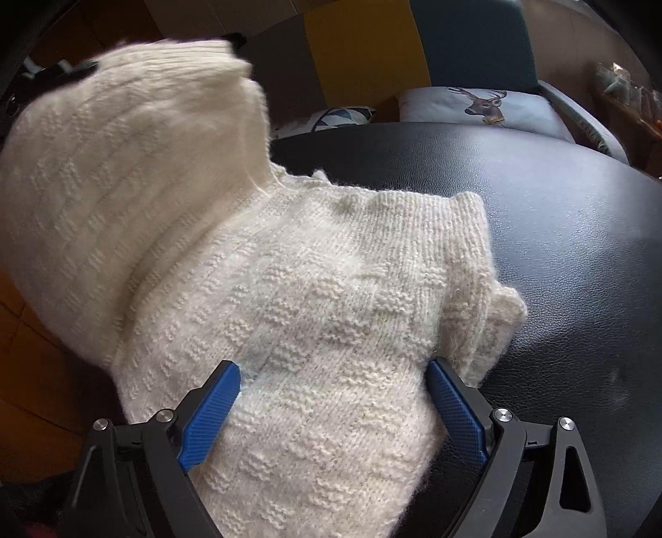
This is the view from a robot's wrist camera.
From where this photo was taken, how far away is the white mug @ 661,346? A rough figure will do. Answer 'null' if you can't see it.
null

